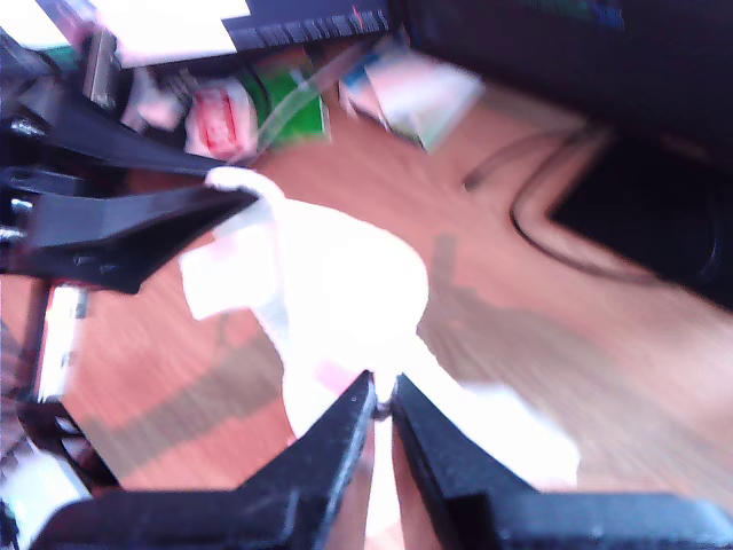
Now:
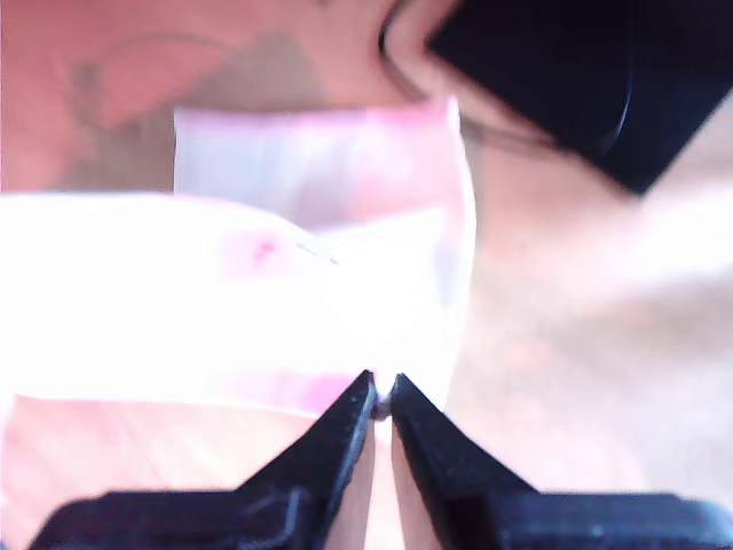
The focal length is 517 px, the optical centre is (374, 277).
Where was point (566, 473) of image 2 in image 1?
out of view
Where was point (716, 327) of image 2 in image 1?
out of view
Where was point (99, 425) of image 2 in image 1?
hidden
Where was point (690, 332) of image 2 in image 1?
out of view
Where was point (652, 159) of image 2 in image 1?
out of view
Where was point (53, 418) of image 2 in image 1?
hidden
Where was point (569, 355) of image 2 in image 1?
[701, 452]
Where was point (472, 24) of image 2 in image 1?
[582, 200]
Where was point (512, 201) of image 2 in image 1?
[630, 324]
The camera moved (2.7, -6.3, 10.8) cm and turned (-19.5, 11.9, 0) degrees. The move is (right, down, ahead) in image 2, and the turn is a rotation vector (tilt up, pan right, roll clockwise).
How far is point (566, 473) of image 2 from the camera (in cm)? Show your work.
Same point in image 1: out of view, so can't triangulate
Depth by eye ≈ 32.0 cm
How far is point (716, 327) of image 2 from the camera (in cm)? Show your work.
Same point in image 1: out of view, so can't triangulate
Depth by eye ≈ 32.5 cm
